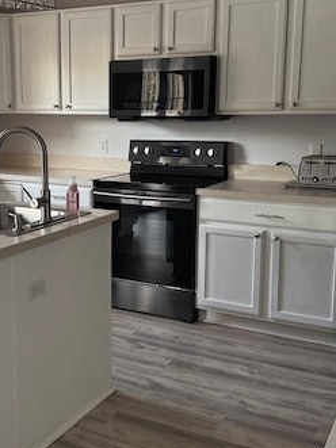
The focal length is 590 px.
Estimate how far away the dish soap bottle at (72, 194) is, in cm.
259.4
